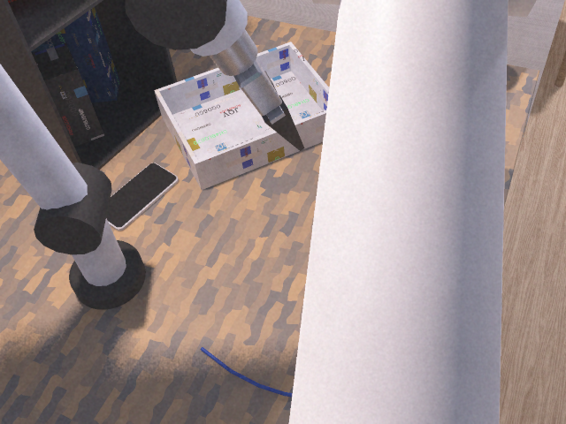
the bin at column 236, row 120 camera depth (cm): 129.1
the phone at column 139, row 195 depth value (cm): 117.7
the box at column 69, row 94 depth (from camera) (cm): 118.3
point column 217, row 162 z distance from camera (cm): 115.3
point column 439, row 422 distance from viewpoint (cm): 19.1
the phone at column 139, row 195–the bin at column 236, row 120 distance (cm): 25.5
camera range to point column 377, row 33 (cm): 24.0
depth at point column 321, row 115 (cm): 118.7
